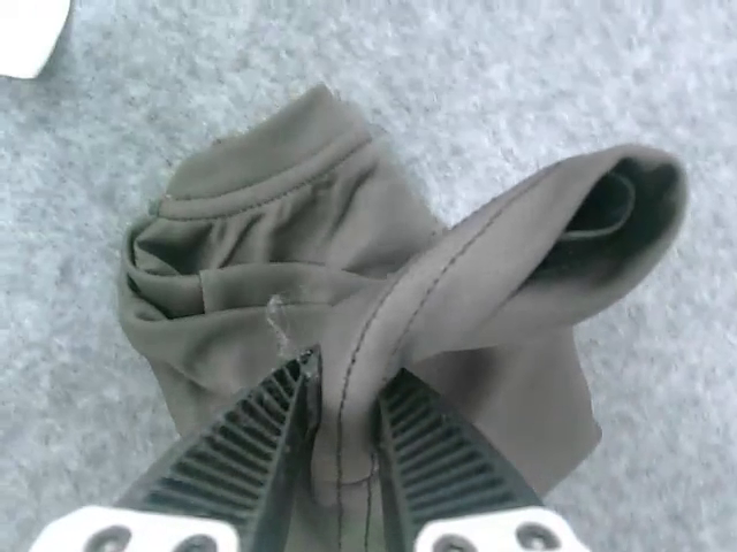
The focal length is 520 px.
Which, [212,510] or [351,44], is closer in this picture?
[212,510]

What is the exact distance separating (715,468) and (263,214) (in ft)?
0.716

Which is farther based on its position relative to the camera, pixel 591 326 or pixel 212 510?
pixel 591 326

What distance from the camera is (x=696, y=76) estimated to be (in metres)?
0.221

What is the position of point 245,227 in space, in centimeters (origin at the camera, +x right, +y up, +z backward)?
(-4.6, 1.7, -17.7)

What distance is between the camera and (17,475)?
188 mm

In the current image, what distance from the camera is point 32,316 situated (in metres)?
0.188

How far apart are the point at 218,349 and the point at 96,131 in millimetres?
93

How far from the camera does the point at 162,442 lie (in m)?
0.195

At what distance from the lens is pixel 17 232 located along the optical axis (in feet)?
0.613

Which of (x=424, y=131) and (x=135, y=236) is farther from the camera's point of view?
(x=424, y=131)

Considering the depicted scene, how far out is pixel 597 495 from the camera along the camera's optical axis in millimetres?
218

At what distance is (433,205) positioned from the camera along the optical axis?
0.679 feet

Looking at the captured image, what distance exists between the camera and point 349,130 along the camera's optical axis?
0.603ft

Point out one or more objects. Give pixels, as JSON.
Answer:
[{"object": "olive shirt", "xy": [347, 289]}]

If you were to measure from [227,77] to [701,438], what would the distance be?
245 mm

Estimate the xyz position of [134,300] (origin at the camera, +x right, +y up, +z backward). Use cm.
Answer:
(-8.1, -0.8, -17.1)

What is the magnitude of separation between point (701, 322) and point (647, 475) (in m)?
0.069
